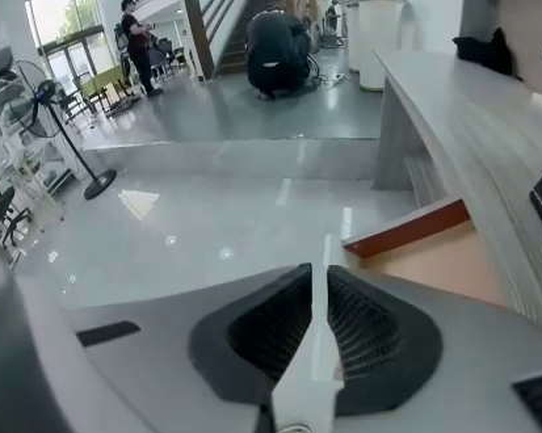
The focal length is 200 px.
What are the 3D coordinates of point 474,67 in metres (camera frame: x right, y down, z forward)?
(0.590, -0.423, 0.276)

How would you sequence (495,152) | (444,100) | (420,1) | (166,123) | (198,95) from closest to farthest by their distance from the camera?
(495,152), (444,100), (420,1), (166,123), (198,95)

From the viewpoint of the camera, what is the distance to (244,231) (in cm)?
105.0

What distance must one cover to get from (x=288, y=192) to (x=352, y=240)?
2.839 ft

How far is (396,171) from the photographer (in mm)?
840

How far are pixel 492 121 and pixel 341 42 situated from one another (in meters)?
5.042

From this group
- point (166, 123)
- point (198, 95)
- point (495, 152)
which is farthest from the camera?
point (198, 95)

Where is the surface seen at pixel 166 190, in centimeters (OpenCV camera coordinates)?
(-77.9, -16.2, 144.7)

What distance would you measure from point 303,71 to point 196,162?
1086mm

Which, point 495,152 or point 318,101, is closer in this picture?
point 495,152

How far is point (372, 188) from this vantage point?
1.000 metres

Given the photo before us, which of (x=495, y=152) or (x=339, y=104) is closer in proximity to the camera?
(x=495, y=152)

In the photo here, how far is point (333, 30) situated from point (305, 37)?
11.510ft

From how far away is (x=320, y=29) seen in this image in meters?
2.909

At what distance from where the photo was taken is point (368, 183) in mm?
1035

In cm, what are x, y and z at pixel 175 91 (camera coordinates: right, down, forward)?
(-159.1, -182.7, 266.4)

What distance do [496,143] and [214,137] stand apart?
1366 millimetres

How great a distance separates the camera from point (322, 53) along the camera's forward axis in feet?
9.269

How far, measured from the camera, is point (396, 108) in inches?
23.88

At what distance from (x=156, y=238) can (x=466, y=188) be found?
1357 millimetres

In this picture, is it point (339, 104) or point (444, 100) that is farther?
point (339, 104)

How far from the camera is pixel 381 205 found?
925mm

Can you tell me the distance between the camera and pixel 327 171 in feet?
3.602
